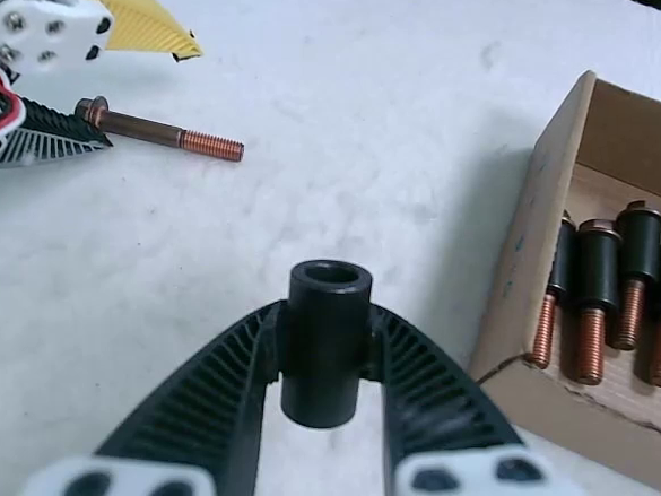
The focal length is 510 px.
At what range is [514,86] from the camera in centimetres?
29.6

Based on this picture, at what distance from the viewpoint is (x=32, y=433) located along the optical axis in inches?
6.71

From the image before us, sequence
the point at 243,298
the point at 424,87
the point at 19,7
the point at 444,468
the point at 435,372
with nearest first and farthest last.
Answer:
the point at 444,468 → the point at 435,372 → the point at 19,7 → the point at 243,298 → the point at 424,87

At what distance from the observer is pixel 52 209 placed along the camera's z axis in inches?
8.63

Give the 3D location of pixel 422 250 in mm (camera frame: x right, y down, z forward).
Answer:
(41, 1, 228)

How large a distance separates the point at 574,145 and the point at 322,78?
14.0 centimetres

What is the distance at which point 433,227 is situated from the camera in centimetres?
23.5

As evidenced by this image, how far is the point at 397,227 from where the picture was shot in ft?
0.76

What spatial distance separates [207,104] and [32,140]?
0.272 ft

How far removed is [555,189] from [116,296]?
0.570ft

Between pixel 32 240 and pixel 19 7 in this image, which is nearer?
pixel 19 7

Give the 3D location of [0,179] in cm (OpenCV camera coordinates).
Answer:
(-14.2, -3.0, 22.5)

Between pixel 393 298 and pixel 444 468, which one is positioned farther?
pixel 393 298

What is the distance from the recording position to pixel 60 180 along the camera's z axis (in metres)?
0.23

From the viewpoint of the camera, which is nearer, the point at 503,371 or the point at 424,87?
the point at 503,371

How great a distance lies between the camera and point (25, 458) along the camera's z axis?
6.54 inches

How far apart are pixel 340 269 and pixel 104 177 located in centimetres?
14.4

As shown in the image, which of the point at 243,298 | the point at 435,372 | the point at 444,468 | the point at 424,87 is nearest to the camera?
the point at 444,468

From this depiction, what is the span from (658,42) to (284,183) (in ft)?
0.92

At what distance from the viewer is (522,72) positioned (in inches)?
11.91

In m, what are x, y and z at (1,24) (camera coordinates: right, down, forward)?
(-0.092, -0.063, 0.145)

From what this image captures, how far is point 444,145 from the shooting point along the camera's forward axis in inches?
10.41

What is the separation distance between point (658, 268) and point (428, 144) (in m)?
0.12
